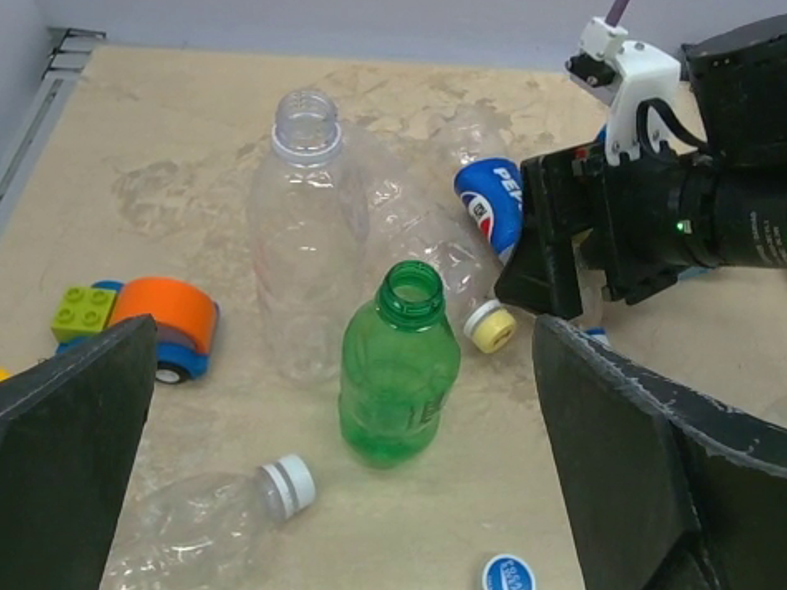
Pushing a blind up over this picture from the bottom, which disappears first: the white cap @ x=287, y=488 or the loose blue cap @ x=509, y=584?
the loose blue cap
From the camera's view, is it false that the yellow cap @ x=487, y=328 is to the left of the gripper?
yes
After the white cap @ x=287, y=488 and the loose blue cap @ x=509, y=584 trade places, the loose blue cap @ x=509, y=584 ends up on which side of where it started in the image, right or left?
left
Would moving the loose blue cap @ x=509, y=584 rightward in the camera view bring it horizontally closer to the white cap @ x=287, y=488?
no
